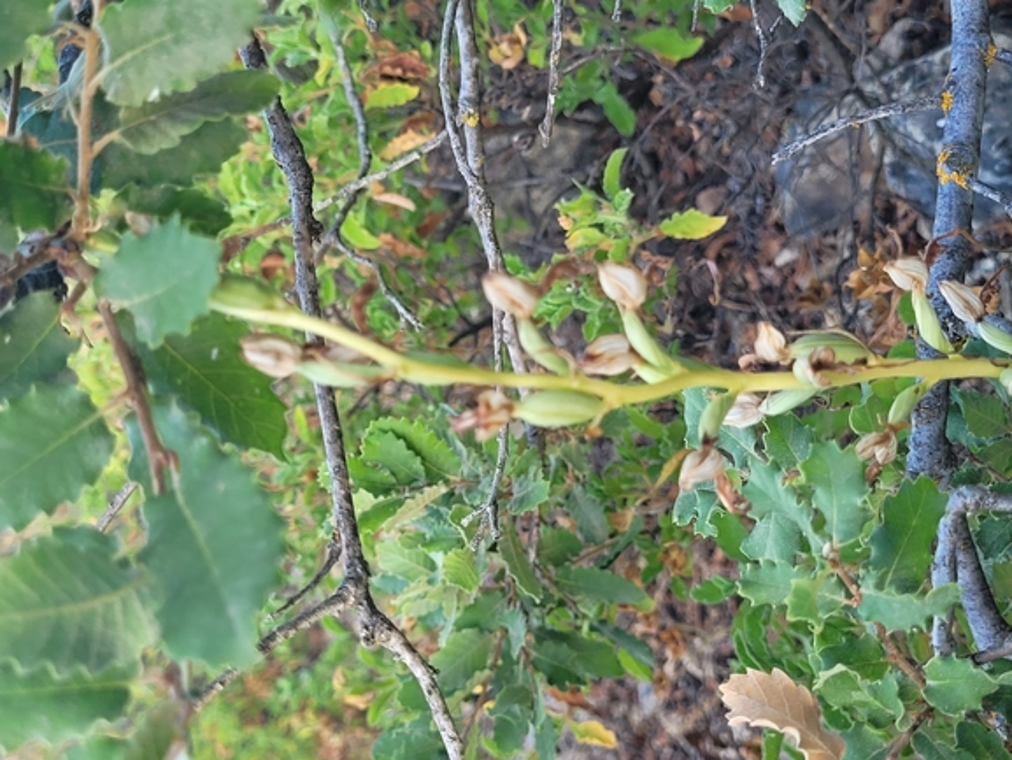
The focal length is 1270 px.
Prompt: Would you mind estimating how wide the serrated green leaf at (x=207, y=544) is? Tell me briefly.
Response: The serrated green leaf at (x=207, y=544) is roughly 0.7 in across.

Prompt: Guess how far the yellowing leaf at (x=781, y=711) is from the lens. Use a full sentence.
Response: By my estimate, the yellowing leaf at (x=781, y=711) is 9.3 in from the camera.

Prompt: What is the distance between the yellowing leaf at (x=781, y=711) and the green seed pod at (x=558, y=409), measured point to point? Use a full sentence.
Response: A string stretched from the yellowing leaf at (x=781, y=711) to the green seed pod at (x=558, y=409) would measure 3.7 in.

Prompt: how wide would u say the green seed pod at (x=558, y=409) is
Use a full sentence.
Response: Edge to edge, the green seed pod at (x=558, y=409) spans 0.2 in.

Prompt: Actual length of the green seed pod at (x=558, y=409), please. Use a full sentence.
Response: The overall length of the green seed pod at (x=558, y=409) works out to 0.5 in.

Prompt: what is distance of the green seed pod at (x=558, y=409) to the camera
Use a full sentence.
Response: The picture puts the green seed pod at (x=558, y=409) at a depth of 6.9 in.

